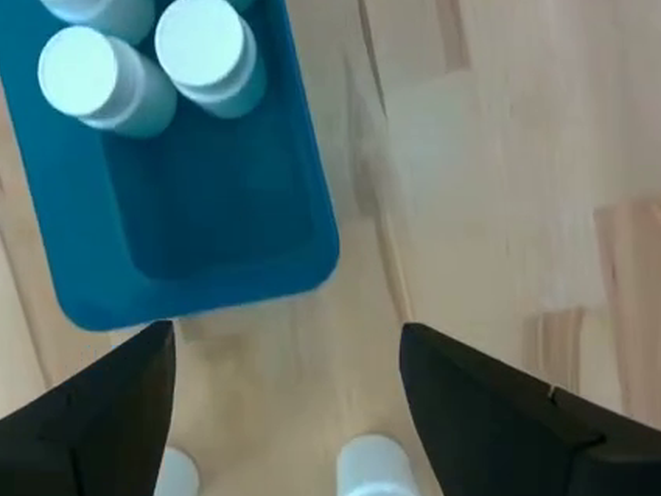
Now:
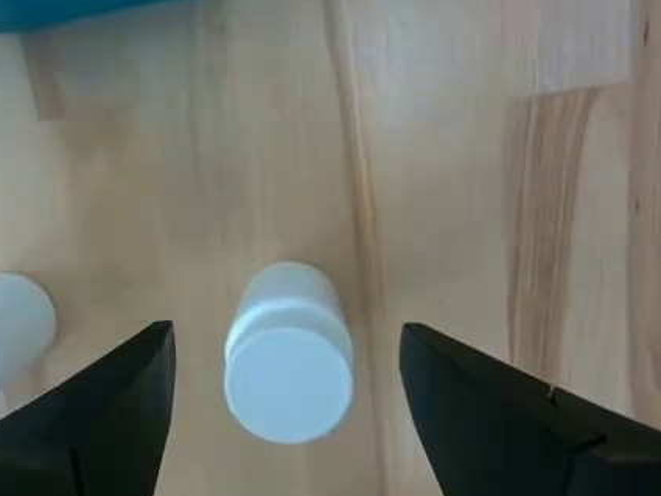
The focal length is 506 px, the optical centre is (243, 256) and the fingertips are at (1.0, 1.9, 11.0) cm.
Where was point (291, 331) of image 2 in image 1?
out of view
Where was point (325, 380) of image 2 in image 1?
out of view
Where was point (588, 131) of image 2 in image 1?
[582, 336]
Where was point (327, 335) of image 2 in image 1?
out of view
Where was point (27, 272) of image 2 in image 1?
[178, 446]
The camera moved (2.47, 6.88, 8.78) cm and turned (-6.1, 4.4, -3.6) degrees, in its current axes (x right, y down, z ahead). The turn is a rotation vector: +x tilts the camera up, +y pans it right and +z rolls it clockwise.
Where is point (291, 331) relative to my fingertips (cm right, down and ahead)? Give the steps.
In image 1: out of view, so can't triangulate
Depth by eye ≈ 13.7 cm
Right of the camera = (x − centre x) × depth ÷ focal length = (291 − 243) × 13.7 ÷ 506 = 1.3 cm
Down from the camera = (y − centre y) × depth ÷ focal length = (331 − 256) × 13.7 ÷ 506 = 2.0 cm
Offset = (right, down, depth) − fingertips = (1.3, 2.0, 13.7) − (1.0, 1.9, 11.0) = (0.3, 0.1, 2.7) cm
Between the fingers? no
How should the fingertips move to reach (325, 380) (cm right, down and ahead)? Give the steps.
In image 1: out of view, so can't triangulate
Depth by eye ≈ 13.7 cm
Right of the camera = (x − centre x) × depth ÷ focal length = (325 − 243) × 13.7 ÷ 506 = 2.2 cm
Down from the camera = (y − centre y) × depth ÷ focal length = (380 − 256) × 13.7 ÷ 506 = 3.4 cm
Offset = (right, down, depth) − fingertips = (2.2, 3.4, 13.7) − (1.0, 1.9, 11.0) = (1.2, 1.5, 2.7) cm
Between the fingers? no
